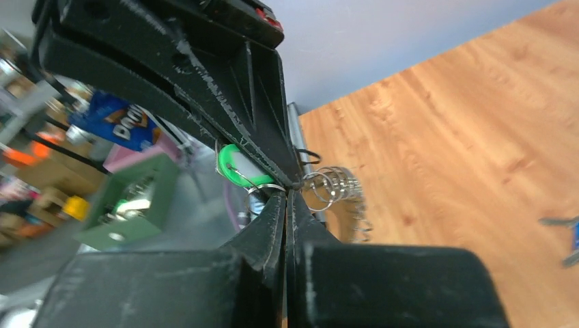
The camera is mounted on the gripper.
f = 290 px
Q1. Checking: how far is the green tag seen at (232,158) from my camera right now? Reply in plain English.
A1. The green tag seen at (232,158) sits 13.5cm from the camera.

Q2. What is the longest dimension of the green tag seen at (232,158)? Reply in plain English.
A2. The estimate for the length of the green tag seen at (232,158) is 2.4cm.

